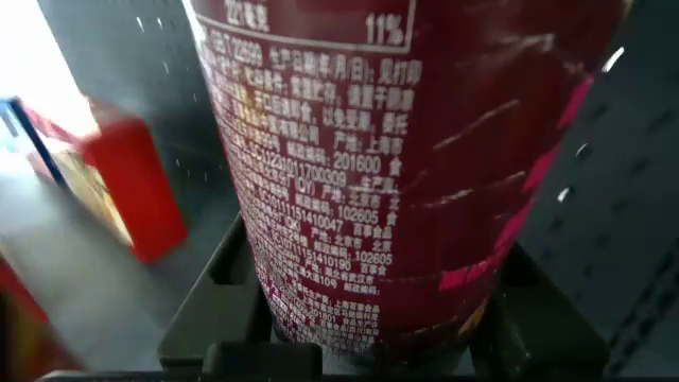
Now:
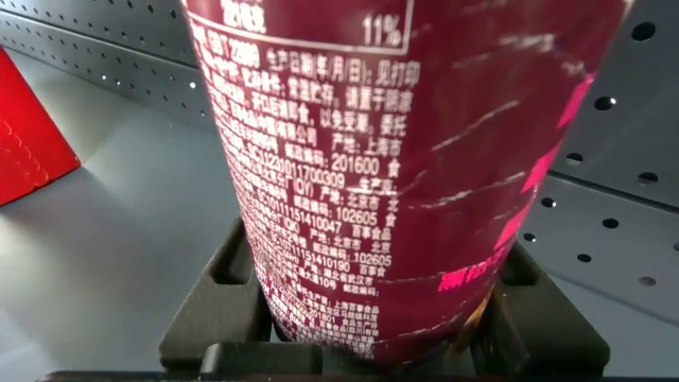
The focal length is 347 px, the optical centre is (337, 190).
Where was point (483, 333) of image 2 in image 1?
on the gripper
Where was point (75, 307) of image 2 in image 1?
hidden
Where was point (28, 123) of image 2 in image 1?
[168, 212]
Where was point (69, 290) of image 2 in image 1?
hidden
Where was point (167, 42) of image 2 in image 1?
hidden
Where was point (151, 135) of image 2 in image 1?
[231, 216]
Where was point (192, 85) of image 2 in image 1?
hidden
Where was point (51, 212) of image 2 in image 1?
[175, 266]
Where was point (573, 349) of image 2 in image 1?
on the gripper
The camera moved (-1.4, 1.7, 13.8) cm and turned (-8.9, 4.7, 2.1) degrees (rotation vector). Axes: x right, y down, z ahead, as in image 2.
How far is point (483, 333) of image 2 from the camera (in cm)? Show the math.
Same point in image 1: it moves with the camera, so can't triangulate
Depth ≈ 8.5 cm
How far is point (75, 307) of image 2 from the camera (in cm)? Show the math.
Same point in image 1: hidden, so can't triangulate
Depth ≈ 17.7 cm
